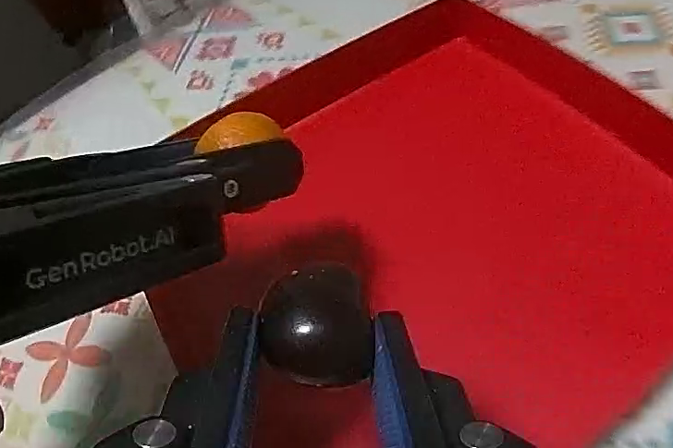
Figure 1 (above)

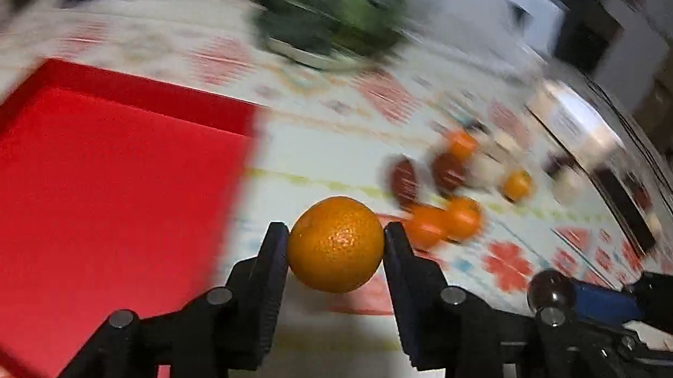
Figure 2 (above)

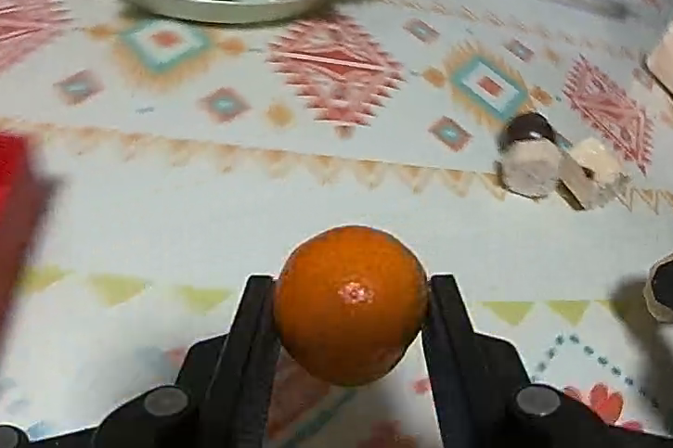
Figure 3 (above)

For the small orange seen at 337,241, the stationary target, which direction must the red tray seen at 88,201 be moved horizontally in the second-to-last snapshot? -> Right.
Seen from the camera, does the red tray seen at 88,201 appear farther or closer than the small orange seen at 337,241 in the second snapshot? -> Farther.
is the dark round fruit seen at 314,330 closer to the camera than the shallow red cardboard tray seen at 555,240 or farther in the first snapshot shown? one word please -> Closer.
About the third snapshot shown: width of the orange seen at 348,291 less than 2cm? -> No.
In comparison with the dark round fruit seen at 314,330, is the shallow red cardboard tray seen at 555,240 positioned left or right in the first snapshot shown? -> Right.
